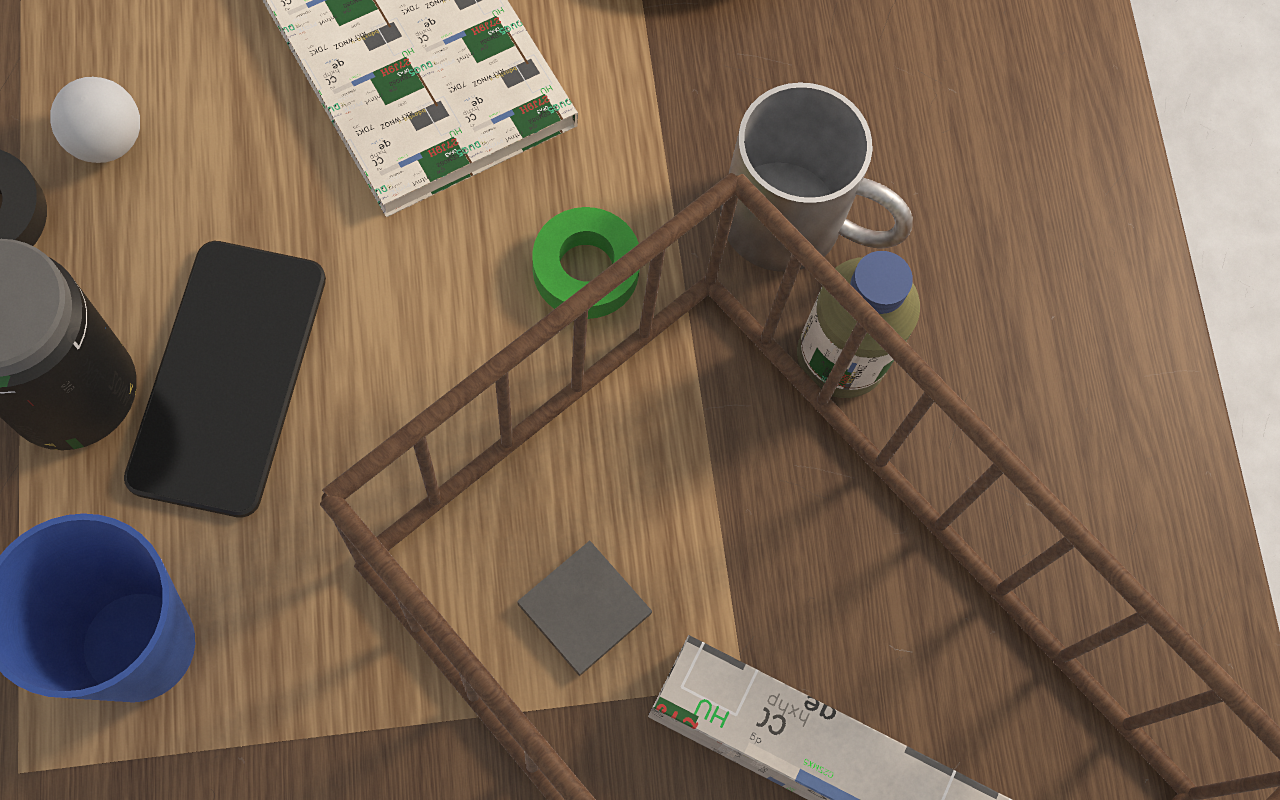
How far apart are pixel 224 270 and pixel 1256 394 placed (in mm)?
1366

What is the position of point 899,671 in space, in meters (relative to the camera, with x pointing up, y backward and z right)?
(-0.148, -0.817, 0.142)

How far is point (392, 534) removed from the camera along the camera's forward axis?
2.664 ft

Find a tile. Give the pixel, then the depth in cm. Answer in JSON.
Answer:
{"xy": [584, 608], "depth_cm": 80.8}

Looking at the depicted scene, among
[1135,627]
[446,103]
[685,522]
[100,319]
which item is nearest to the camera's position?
[1135,627]

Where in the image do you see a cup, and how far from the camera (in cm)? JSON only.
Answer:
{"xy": [91, 613], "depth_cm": 79.1}

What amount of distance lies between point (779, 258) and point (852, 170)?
0.215 feet

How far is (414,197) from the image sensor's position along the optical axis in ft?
2.910

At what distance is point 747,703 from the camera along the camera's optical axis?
0.766m

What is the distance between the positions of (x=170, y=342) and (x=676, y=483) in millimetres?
297

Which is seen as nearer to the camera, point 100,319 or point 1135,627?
point 1135,627

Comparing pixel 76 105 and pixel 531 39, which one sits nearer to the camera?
pixel 76 105

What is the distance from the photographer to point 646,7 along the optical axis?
94.4 centimetres

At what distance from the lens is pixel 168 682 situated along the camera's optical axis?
0.771m

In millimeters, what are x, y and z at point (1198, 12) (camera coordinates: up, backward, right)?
(513, -1978, 740)

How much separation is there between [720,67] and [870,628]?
0.359 meters

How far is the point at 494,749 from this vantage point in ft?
2.594

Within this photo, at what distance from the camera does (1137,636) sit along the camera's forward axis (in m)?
0.831

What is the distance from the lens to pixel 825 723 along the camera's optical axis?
2.511 ft
